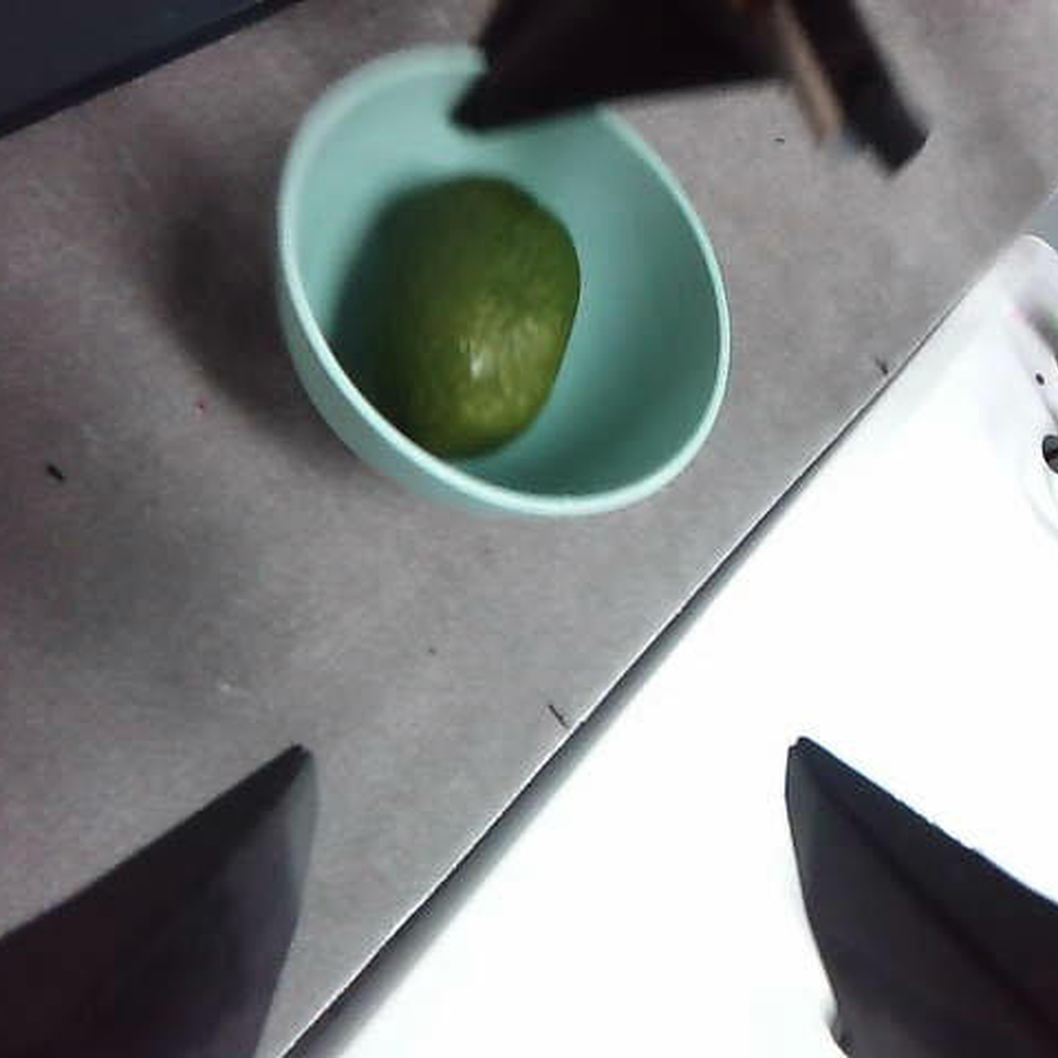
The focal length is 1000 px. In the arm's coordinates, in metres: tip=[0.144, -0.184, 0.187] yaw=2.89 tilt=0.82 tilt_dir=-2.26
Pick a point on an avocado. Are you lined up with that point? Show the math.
Avocado: pixel (470, 316)
Spot straight below the gripper: (294, 849)
Error right in the image ≈ 0.021 m
Error up in the image ≈ 0.131 m
Image right, in the arm's axes = (cos(yaw), sin(yaw)) = (cos(2.89), sin(2.89)) = (-0.969, 0.249)
Image up, in the arm's axes = (-sin(yaw), cos(yaw)) = (-0.249, -0.969)
Move = error right × image right + error up × image up = 0.021 × (-0.969, 0.249) + 0.131 × (-0.249, -0.969) = (-0.053, -0.122) m
Target = tip + move = (0.144, -0.184) + (-0.053, -0.122) = (0.091, -0.306) m
Distance to move = √((-0.053)² + (-0.122)²) = 0.133 m
Lined up (within 0.02 m)? 0.133 ≥ 0.02, so no
